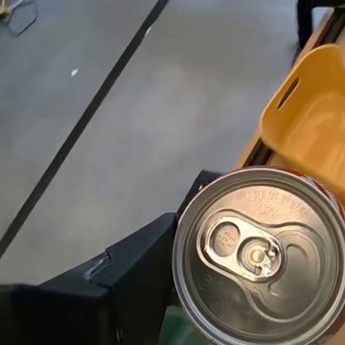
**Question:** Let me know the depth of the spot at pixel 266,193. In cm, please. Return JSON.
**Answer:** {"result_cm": 9}

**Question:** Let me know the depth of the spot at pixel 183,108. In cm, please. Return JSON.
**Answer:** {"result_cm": 153}

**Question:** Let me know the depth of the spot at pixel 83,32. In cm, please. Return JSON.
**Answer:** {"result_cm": 202}

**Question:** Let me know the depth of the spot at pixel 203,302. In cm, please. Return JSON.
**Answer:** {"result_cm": 9}

